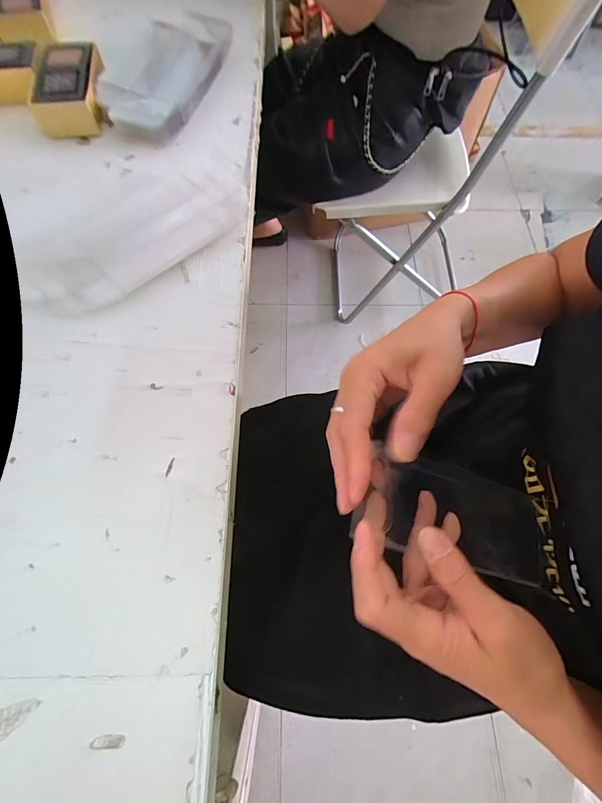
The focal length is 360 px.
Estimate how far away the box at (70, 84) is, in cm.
37.7
